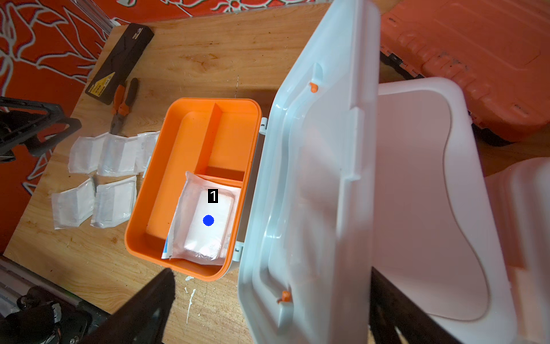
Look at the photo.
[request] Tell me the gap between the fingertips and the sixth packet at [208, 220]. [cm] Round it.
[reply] ~17 centimetres
